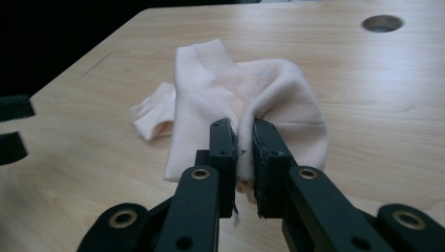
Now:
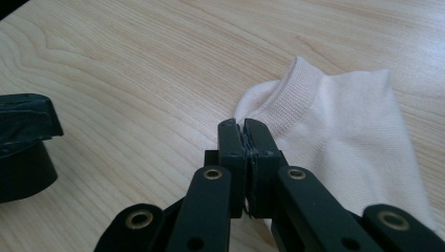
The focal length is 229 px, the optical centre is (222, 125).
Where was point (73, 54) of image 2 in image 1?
[71, 103]
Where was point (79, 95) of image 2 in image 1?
[75, 119]
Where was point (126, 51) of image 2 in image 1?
[98, 97]
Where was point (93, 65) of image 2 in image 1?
[82, 106]
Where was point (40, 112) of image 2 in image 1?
moved
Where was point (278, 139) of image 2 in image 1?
[155, 109]
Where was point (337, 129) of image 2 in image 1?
[175, 101]
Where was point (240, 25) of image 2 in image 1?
[151, 76]
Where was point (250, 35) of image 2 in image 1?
[155, 79]
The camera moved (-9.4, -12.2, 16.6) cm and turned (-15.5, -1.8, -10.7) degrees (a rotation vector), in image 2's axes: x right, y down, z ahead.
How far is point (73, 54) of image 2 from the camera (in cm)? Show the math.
Same point in image 1: (71, 103)
Lens distortion: small
With the camera's turn undone = (71, 103) rotated by (15.5, 1.8, 10.7) degrees = (82, 9)
Parallax in y = 9 − 54 = -45 px
Pixels from centre = 9 − 125 = -116 px
Depth = (focal length × move down − pixels from centre × move ahead) ÷ parallax = (229 × (-12.2) − (-116) × 16.6) ÷ (-45) = (-2793.8 − (-1925.6)) ÷ (-45) = -868.2 ÷ (-45) = 19.3 cm
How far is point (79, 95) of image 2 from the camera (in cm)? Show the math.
Same point in image 1: (75, 119)
Lens distortion: small
With the camera's turn undone = (75, 119) rotated by (15.5, 1.8, 10.7) degrees = (86, 28)
Parallax in y = 28 − 95 = -67 px
Pixels from centre = 28 − 125 = -97 px
Depth = (focal length × move down − pixels from centre × move ahead) ÷ parallax = (229 × (-12.2) − (-97) × 16.6) ÷ (-67) = (-2793.8 − (-1610.2)) ÷ (-67) = -1183.6 ÷ (-67) = 17.7 cm
